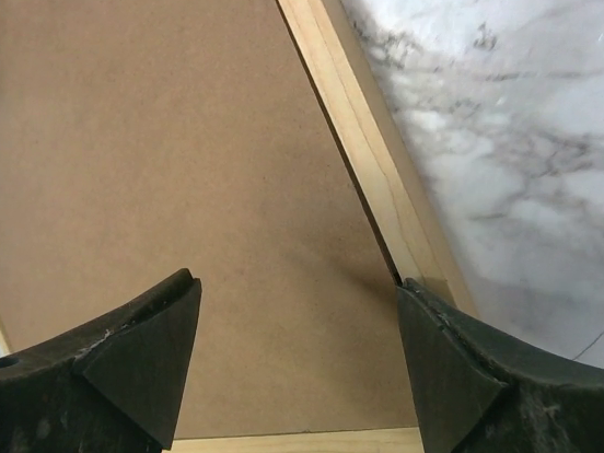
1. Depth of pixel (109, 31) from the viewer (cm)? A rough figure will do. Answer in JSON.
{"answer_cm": 22}
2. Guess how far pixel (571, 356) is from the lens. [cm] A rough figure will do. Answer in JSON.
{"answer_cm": 14}
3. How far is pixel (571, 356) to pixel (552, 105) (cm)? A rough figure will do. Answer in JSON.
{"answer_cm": 8}
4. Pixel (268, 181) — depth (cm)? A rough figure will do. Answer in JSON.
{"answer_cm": 18}
